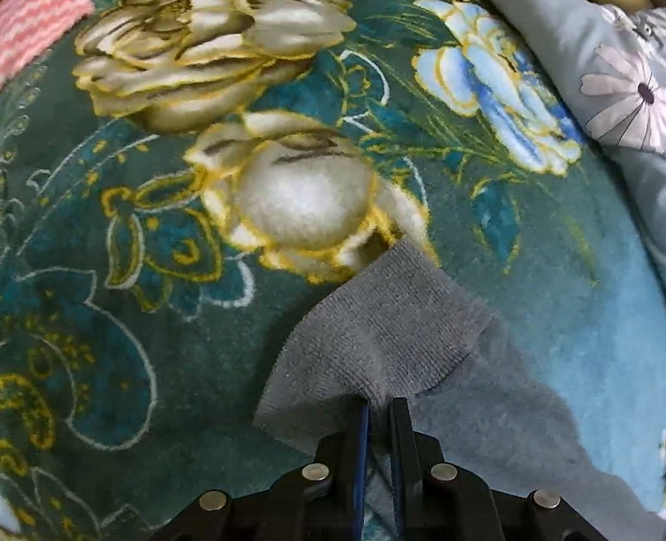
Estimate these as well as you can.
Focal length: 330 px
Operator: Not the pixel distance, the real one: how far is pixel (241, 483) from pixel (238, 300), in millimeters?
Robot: 78 mm
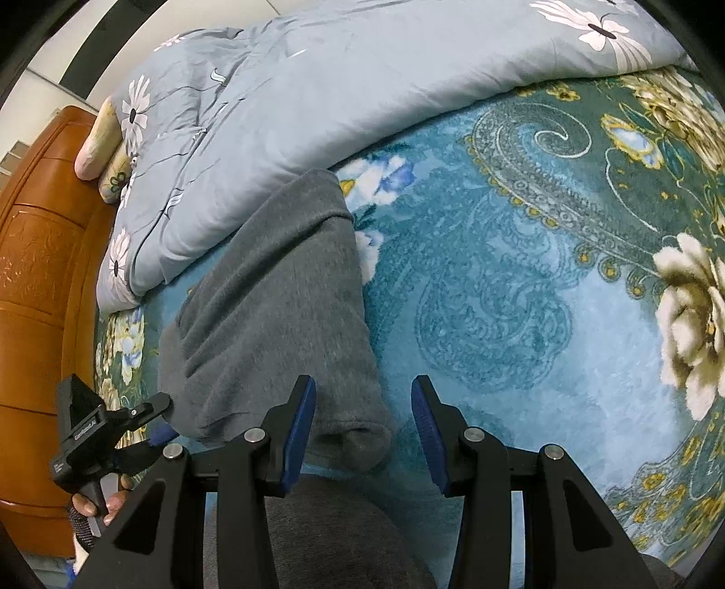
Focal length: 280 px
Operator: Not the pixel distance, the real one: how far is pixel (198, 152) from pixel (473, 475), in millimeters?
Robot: 552 mm
